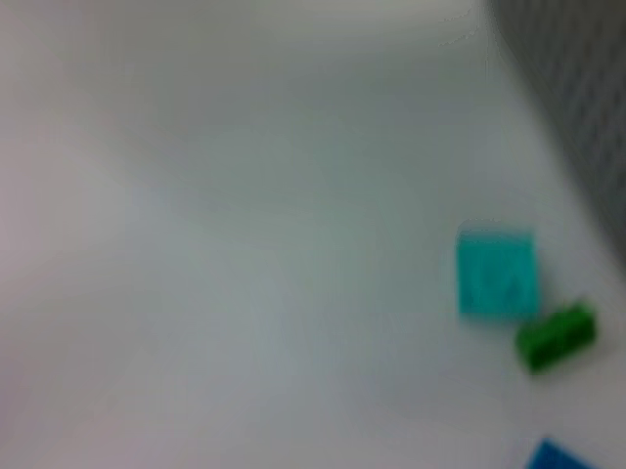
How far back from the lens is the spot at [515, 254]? 24.1 cm.
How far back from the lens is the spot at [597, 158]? 24.0 cm.
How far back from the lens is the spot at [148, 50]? 29.5 cm.
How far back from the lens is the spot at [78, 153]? 28.3 cm.
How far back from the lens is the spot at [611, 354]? 23.7 cm.
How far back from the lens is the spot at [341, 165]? 27.0 cm.
